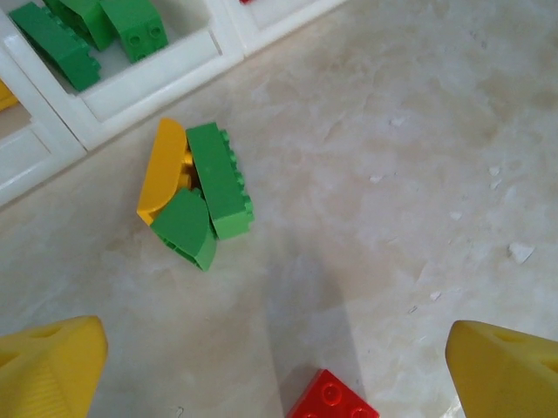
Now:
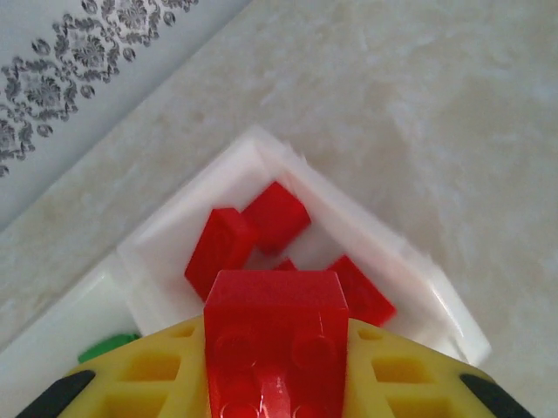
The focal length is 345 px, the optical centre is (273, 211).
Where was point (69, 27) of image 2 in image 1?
out of view
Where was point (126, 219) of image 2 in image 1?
out of view
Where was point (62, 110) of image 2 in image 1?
out of view
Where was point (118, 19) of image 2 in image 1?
out of view
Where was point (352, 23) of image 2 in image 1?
out of view
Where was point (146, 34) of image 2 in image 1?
out of view
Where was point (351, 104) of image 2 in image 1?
out of view
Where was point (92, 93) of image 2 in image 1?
out of view
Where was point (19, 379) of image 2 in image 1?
out of view
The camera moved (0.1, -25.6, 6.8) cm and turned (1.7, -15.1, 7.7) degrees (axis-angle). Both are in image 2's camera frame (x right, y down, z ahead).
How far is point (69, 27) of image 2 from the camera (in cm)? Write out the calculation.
Same point in image 1: out of view, so can't triangulate
Estimated depth ≈ 31.6 cm
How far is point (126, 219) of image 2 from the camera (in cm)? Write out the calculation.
Same point in image 1: out of view, so can't triangulate
Estimated depth ≈ 32.5 cm
